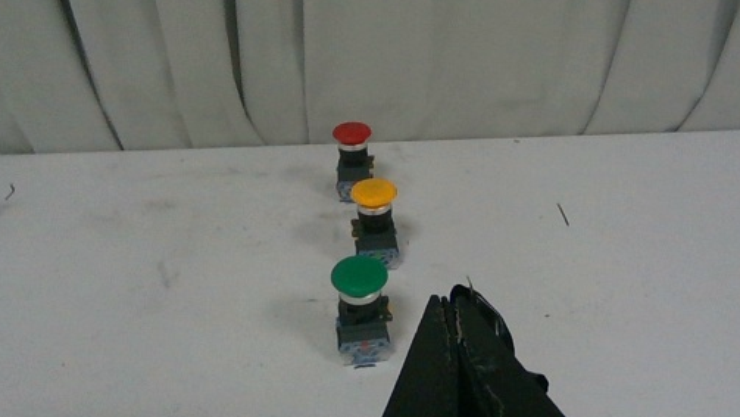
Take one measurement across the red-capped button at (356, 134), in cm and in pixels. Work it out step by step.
True span ≈ 3.7 cm
Opposite edges: (333, 134), (371, 134)
Apparent span = 371 - 333 = 38 px
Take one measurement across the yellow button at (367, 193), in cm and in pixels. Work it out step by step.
True span ≈ 3.8 cm
Opposite edges: (350, 193), (396, 193)
Apparent span = 396 - 350 = 46 px
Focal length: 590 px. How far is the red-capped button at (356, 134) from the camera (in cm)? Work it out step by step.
Depth = focal length · true span / apparent span = 590 · 3.7 / 38 = 57.4 cm
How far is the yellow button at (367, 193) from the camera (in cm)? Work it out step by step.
Depth = focal length · true span / apparent span = 590 · 3.8 / 46 = 48.7 cm
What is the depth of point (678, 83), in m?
0.67
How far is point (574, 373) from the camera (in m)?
0.41
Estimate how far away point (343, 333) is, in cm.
40.4
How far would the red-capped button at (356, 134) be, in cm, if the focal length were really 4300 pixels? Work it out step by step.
Depth = focal length · true span / apparent span = 4300 · 3.7 / 38 = 418.7 cm
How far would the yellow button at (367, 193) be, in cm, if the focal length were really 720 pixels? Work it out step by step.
Depth = focal length · true span / apparent span = 720 · 3.8 / 46 = 59.5 cm
